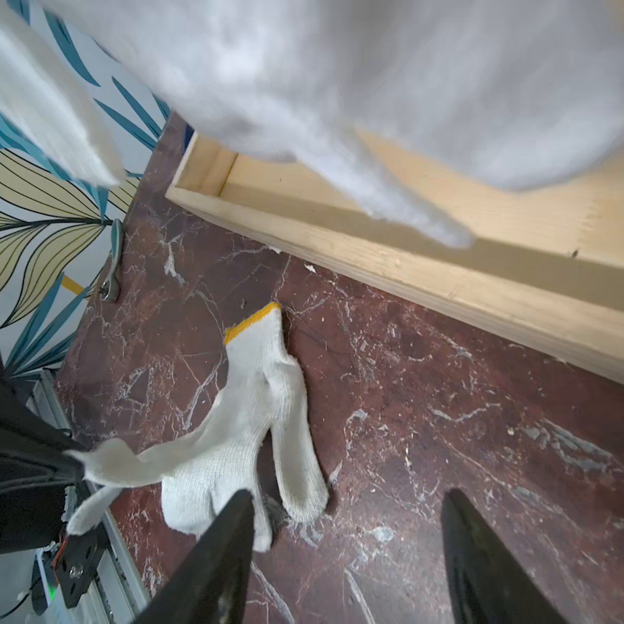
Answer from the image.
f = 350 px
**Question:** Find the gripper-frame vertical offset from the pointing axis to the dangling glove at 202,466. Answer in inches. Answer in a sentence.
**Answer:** In the gripper frame, the vertical correction needed to align with the dangling glove at 202,466 is 4.0 in down.

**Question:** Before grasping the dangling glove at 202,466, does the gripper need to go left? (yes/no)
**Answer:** yes

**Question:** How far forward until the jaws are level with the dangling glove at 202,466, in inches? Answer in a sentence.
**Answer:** Measured along the approach axis, the fingertips are short of the dangling glove at 202,466 by 3.8 in.

